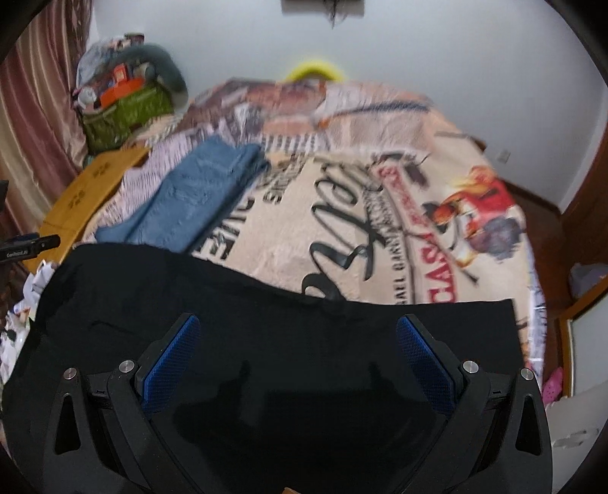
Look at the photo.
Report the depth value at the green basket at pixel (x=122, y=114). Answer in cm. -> It's roughly 89.1 centimeters from the lens.
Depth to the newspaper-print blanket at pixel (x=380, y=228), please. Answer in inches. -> The newspaper-print blanket at pixel (x=380, y=228) sits about 9.7 inches away.
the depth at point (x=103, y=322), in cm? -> Close to 17.2 centimeters.
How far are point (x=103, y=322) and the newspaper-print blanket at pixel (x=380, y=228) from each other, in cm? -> ~31.5 centimeters
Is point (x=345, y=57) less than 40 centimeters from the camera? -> No.
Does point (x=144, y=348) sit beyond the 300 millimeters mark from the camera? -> No.
